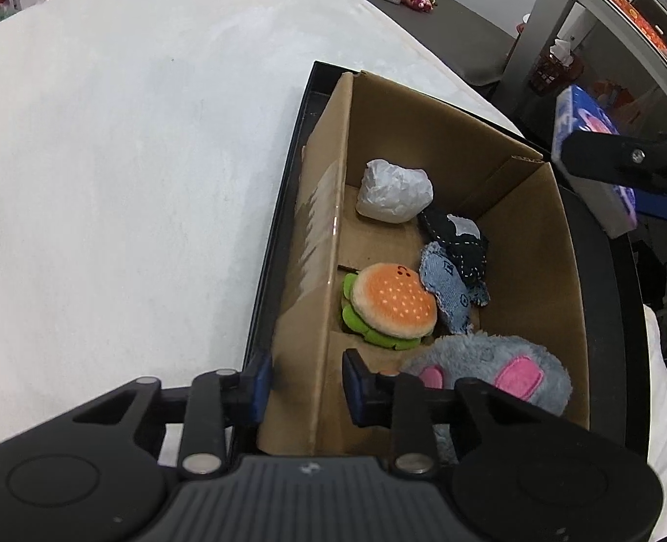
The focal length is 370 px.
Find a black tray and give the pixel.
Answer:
(286, 218)

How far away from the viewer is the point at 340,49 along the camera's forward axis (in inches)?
13.55

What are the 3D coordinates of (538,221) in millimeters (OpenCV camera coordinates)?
(134, -31, 209)

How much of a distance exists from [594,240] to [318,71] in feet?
1.169

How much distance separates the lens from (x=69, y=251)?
0.611 ft

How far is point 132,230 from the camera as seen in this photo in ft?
0.672

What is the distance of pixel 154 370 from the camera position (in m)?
0.178

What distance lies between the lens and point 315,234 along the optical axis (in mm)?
149

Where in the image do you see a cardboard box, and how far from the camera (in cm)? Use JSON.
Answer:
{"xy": [532, 257], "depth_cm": 21.0}

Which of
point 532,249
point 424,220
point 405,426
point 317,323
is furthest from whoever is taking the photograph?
point 424,220

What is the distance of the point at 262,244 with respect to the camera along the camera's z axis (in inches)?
8.93

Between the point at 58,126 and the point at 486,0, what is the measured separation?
89.4 centimetres

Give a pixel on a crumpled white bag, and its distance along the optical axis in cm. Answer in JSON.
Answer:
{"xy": [393, 191], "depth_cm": 22.0}

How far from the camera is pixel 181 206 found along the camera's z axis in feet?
0.726

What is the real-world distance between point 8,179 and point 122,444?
264 mm

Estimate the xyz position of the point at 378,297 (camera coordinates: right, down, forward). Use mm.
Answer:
(24, 14, 196)

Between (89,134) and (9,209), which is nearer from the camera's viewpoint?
(9,209)

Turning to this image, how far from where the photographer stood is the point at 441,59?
1.470 feet

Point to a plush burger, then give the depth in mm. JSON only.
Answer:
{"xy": [390, 306], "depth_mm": 195}

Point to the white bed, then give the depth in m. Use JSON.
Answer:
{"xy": [93, 164], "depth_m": 0.214}

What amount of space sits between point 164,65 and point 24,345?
0.264 metres

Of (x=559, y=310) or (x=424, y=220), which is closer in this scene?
(x=559, y=310)
